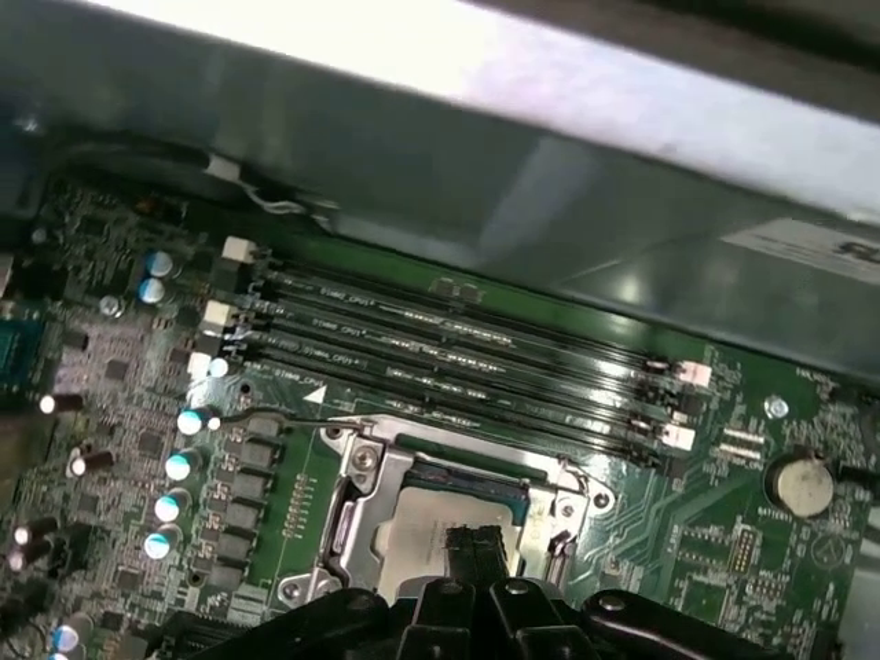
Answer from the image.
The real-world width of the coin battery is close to 2.2 centimeters.
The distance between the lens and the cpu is 17.6 centimeters.
